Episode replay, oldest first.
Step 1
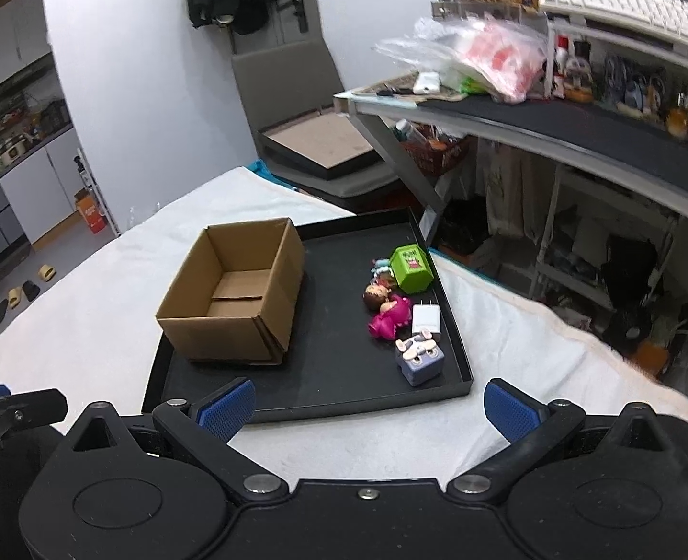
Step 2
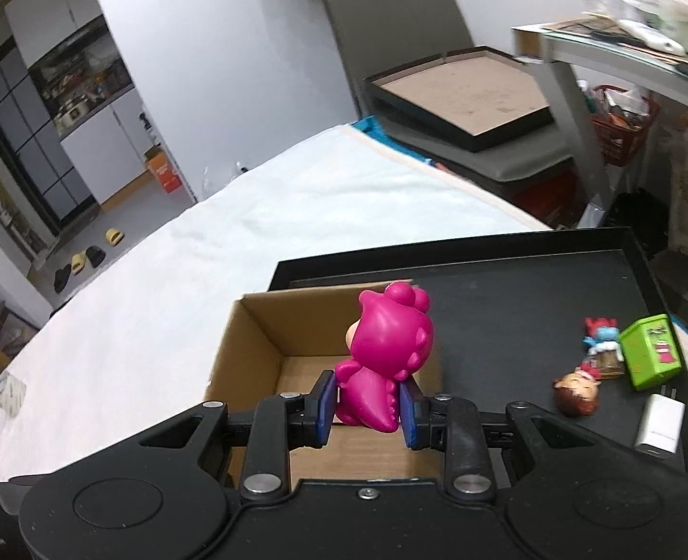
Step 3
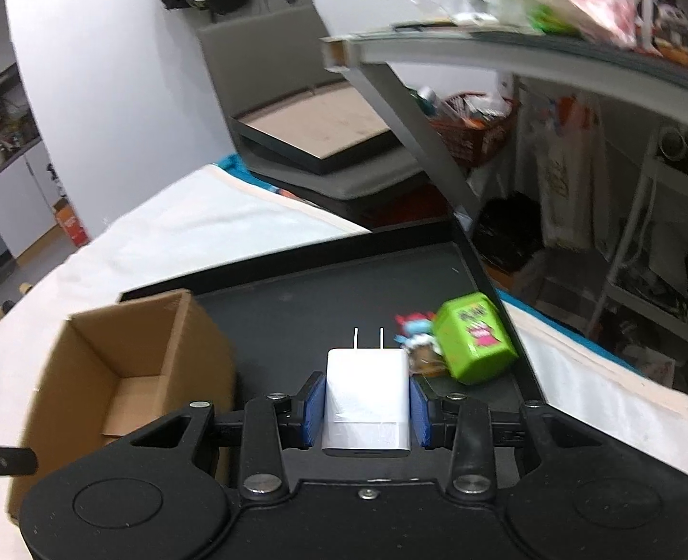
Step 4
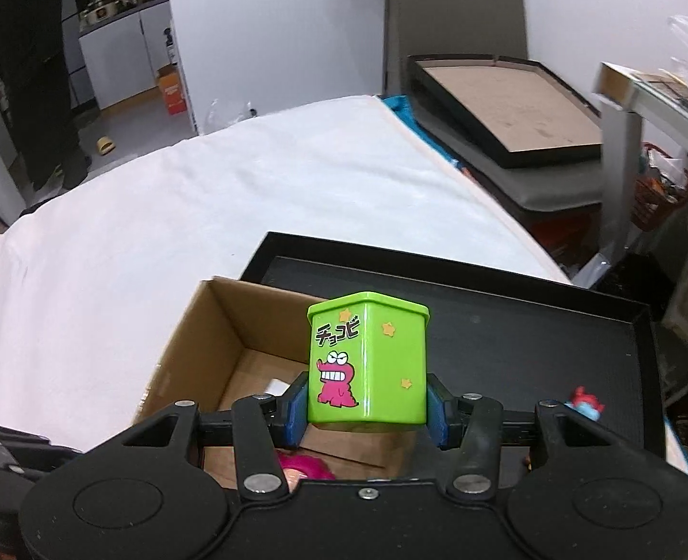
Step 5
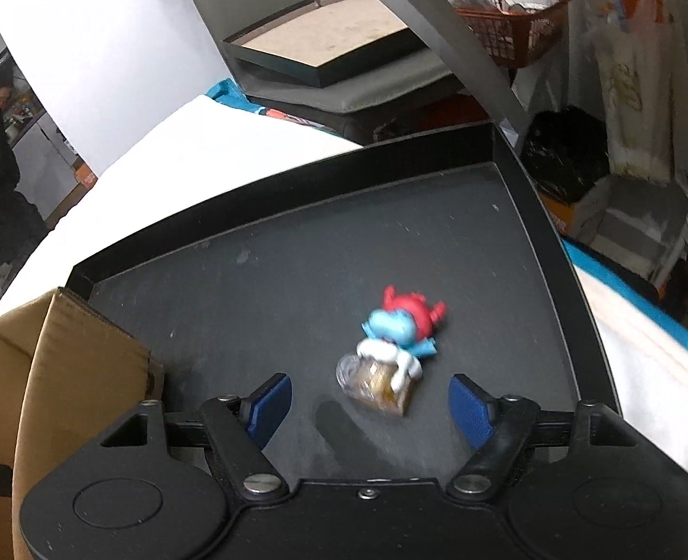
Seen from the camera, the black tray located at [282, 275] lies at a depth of 22.6 centimeters.
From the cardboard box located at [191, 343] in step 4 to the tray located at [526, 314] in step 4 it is 29.5 centimeters.
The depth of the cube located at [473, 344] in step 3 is 23.1 centimeters.
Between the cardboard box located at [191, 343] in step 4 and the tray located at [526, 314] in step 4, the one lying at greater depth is the tray.
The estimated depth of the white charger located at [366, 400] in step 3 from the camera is 12.4 centimeters.
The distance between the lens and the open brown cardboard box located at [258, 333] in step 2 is 31.7 centimeters.
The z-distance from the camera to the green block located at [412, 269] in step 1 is 48.1 centimeters.
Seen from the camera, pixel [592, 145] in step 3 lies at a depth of 42.8 centimeters.
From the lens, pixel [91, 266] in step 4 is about 40.9 centimeters away.
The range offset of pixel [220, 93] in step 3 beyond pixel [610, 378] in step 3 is 54.0 centimeters.
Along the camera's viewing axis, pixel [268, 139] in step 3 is 67.9 centimeters out.
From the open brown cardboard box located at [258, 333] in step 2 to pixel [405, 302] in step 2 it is 21.4 centimeters.
